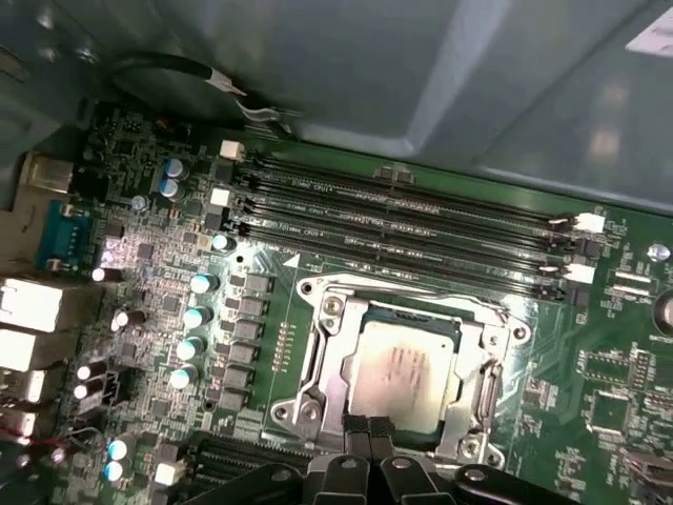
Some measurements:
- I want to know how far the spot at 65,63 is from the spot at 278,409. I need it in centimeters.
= 15.1
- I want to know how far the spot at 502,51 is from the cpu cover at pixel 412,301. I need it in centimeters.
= 10.9
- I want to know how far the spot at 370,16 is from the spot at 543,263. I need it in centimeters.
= 12.9
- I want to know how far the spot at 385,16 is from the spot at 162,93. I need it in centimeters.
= 10.3
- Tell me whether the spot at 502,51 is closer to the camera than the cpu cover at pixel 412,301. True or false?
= True
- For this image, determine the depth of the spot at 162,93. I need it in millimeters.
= 159
